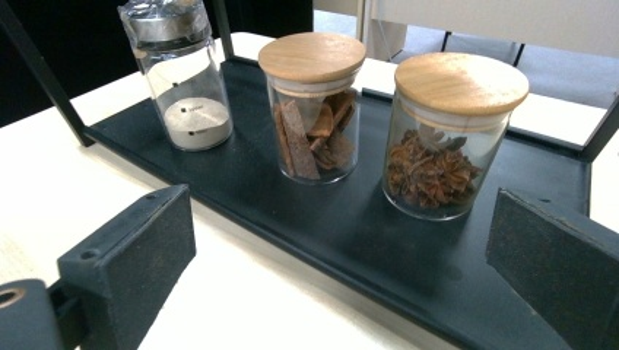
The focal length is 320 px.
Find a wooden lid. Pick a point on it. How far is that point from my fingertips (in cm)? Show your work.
Where the fingertips would meet: pixel (334, 193), depth ≈ 11.2 cm
Wooden lid: pixel (463, 83), depth ≈ 16.3 cm
Forward = object depth − fingertip depth = 16.3 − 11.2 = 5.1 cm
Right of the fingertips ≈ 7.1 cm
Down from the fingertips ≈ -5.4 cm
Total distance = √(forward² + right² + down²) = √(5.1² + 7.1² + (-5.4)²) = 10.3 cm
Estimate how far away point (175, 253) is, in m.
0.073
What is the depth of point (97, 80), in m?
0.846
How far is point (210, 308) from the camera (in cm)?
17.8
